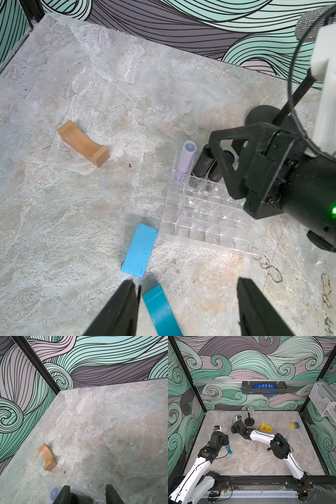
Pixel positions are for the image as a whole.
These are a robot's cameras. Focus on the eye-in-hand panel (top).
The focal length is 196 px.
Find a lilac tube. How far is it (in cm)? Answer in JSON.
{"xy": [184, 159], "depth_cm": 24.3}
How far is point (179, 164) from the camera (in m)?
0.26
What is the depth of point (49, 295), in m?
0.23
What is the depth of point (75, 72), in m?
0.38
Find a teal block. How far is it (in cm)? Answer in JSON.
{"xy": [161, 317], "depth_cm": 23.5}
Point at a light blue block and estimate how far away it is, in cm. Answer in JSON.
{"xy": [140, 250], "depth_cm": 24.4}
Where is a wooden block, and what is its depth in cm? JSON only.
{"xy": [84, 143], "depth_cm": 30.5}
